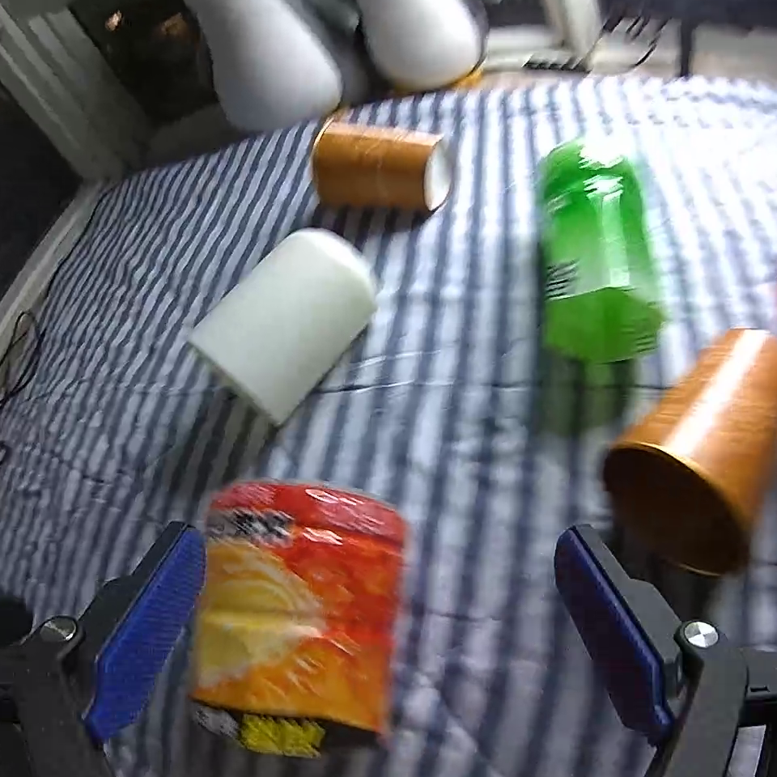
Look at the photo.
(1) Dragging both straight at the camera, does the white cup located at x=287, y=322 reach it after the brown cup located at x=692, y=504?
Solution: Yes
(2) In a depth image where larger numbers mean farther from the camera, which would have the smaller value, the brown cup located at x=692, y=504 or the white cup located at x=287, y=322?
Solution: The brown cup
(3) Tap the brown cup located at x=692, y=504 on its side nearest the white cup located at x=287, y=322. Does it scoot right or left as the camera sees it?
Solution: Right
